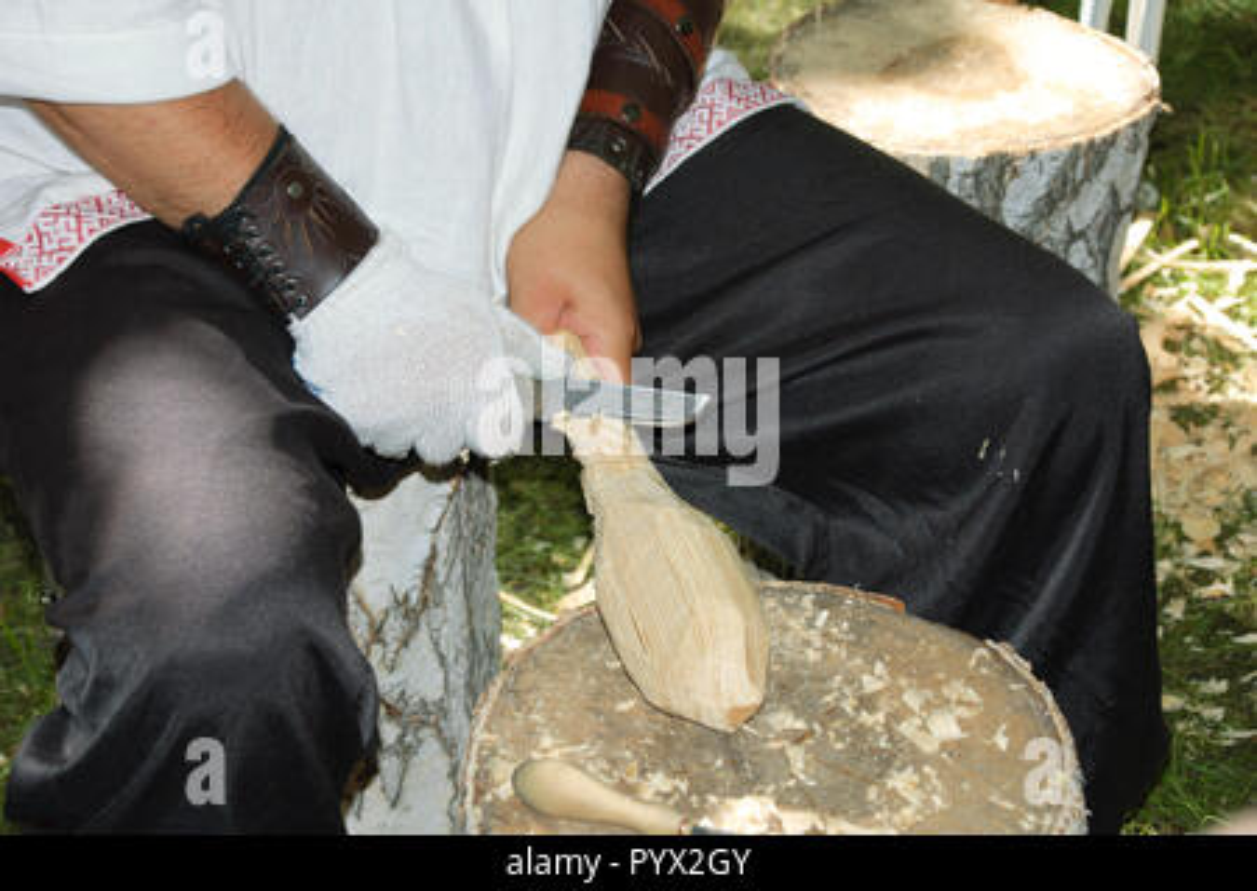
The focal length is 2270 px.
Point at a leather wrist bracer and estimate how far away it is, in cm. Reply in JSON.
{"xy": [289, 230], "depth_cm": 113.1}
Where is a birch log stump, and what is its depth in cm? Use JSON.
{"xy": [425, 643], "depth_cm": 131.5}
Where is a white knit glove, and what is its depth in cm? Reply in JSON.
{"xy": [420, 358], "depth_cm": 113.5}
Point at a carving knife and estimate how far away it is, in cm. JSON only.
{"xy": [585, 392], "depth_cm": 117.2}
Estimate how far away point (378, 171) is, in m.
1.202
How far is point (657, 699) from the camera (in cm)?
108.1
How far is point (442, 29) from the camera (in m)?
1.191
